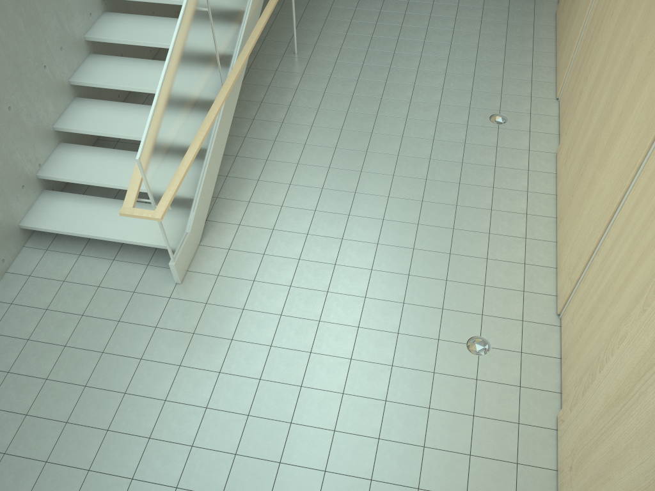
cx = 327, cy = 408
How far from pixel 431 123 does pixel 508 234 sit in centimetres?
178

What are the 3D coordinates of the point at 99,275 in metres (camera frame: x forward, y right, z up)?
(4.72, -1.98, 1.15)

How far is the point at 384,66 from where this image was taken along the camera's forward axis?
6.34m

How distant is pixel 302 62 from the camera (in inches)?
252

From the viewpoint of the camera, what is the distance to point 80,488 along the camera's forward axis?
3717mm

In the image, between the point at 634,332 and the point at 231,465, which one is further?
the point at 231,465

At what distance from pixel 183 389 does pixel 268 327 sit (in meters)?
0.85

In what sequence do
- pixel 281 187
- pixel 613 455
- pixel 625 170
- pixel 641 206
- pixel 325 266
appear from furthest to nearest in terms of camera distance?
pixel 281 187 → pixel 325 266 → pixel 625 170 → pixel 641 206 → pixel 613 455

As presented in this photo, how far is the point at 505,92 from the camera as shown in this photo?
6.04m

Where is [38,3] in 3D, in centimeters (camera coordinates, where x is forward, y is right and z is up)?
(460, -245, 342)

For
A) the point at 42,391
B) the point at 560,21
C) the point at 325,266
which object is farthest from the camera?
the point at 560,21

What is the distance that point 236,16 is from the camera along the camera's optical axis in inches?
193

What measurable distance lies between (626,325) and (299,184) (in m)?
3.47

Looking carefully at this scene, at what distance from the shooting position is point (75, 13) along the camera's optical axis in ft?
16.6

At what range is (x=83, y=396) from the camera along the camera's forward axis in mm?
4097

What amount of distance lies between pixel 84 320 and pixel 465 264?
128 inches

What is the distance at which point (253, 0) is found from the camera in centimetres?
517

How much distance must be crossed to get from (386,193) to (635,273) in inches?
109

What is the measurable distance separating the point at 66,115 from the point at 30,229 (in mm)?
1160

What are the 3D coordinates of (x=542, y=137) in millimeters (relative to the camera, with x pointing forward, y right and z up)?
(5624, 2228, 2806)

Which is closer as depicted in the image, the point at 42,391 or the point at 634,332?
the point at 634,332

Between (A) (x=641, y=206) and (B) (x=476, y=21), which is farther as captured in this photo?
(B) (x=476, y=21)

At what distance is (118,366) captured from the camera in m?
4.23
